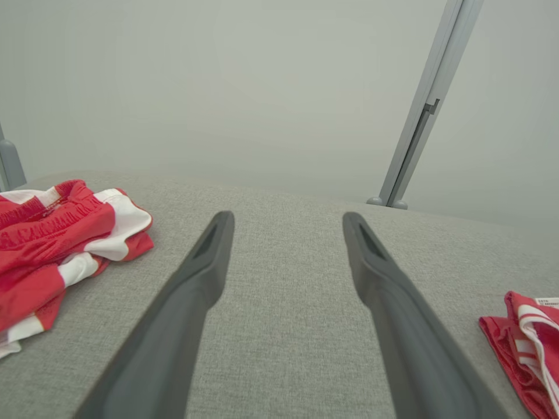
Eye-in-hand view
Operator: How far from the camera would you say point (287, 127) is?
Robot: 26.2in
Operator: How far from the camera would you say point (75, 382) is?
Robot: 7.1in
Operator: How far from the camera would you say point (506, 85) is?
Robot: 22.5in
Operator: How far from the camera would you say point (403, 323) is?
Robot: 2.5in
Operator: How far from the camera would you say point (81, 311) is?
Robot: 8.8in
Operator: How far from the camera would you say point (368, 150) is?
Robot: 26.7in
